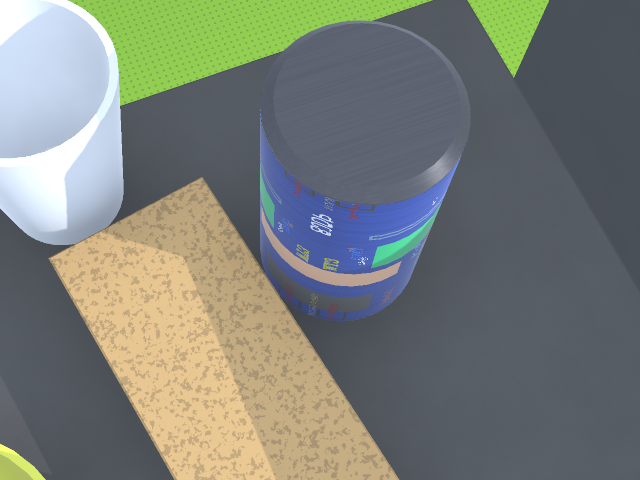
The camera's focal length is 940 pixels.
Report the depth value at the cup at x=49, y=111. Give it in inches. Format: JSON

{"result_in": 15.3}

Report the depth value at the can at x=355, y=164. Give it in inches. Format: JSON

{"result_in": 11.0}

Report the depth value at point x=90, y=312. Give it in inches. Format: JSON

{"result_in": 13.9}

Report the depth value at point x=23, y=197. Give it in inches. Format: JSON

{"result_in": 13.2}

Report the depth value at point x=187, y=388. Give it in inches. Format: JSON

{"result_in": 13.6}

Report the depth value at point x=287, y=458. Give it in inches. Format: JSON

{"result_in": 13.3}

